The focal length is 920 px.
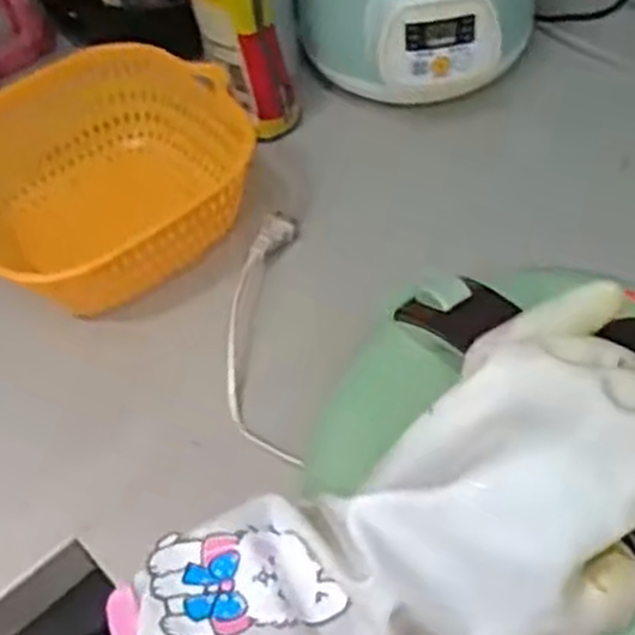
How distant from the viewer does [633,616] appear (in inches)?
11.89

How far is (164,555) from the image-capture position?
0.993 ft

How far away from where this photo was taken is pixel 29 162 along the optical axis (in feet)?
2.583

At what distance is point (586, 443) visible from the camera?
11.25 inches

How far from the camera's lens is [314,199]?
0.798 metres

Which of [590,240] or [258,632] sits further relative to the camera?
[590,240]

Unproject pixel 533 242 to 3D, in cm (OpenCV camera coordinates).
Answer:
(18.9, -6.5, 79.6)

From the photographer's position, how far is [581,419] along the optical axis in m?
0.290

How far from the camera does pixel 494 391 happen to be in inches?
12.21

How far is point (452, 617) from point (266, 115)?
573 millimetres

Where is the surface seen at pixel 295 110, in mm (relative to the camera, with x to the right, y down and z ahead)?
(-19, -182, 820)

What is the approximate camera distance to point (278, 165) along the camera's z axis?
2.654 ft

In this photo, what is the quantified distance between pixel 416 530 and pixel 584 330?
98 mm

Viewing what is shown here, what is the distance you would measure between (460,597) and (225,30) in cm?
56.2

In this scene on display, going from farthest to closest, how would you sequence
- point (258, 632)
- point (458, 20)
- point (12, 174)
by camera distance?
1. point (12, 174)
2. point (458, 20)
3. point (258, 632)

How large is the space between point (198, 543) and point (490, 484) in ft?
0.321

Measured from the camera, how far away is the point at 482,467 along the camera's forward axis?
292 millimetres

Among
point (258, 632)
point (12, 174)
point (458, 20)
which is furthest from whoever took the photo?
point (12, 174)

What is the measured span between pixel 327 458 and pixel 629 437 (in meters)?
0.143

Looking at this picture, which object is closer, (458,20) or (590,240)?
(458,20)

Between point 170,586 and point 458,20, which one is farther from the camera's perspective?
point 458,20

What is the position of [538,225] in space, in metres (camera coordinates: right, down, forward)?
(0.194, -0.080, 0.799)

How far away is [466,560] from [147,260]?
1.418 ft
